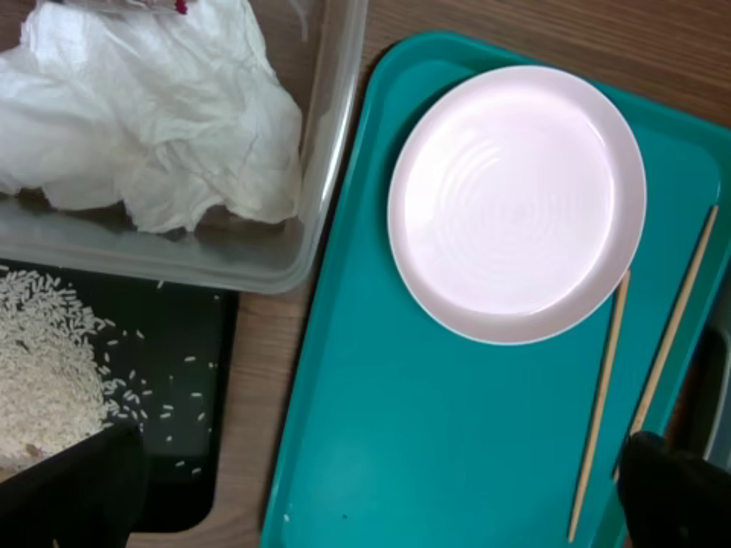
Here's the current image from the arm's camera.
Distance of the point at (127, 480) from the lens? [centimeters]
Approx. 9.0 centimeters
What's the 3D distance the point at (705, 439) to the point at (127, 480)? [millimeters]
Approx. 439 millimeters
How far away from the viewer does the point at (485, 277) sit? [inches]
Approx. 13.8 inches
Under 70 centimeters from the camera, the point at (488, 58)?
Yes
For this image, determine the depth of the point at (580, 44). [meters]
Approx. 0.332 meters
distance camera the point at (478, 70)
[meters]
Approx. 0.323 meters
